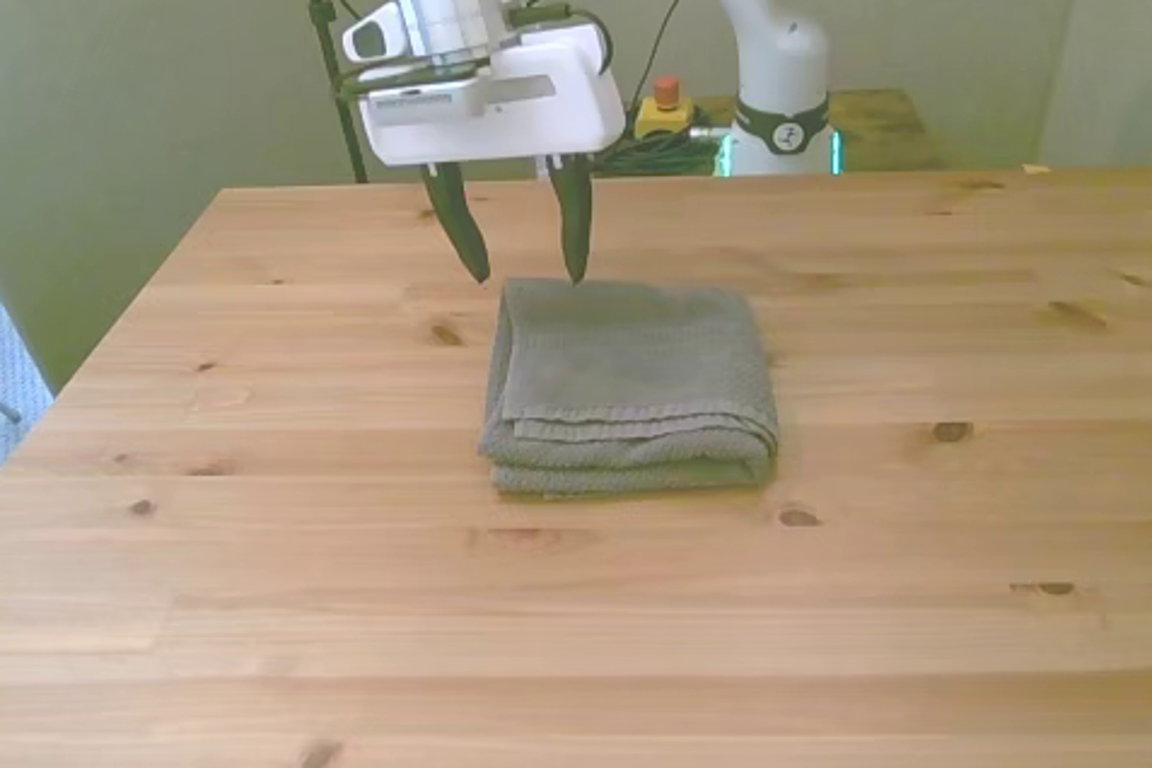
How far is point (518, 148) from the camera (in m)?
0.650
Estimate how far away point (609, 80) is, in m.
0.630
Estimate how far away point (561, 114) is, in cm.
62.3
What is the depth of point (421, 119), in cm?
67.6
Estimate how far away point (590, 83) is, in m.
0.609
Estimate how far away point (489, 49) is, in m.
0.628
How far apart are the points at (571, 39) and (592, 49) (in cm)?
1.5
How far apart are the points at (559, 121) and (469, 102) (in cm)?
7.0
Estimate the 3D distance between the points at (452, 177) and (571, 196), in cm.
9.9
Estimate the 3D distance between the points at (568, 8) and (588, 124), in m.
0.074
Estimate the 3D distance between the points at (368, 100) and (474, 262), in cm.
14.1
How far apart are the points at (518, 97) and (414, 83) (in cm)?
8.7
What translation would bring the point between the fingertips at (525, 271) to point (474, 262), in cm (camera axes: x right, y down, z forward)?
-4.0, -0.7, 0.9
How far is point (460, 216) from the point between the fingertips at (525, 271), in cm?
6.3
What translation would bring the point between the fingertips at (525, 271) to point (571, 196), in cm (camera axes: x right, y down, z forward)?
3.8, -5.3, -5.2
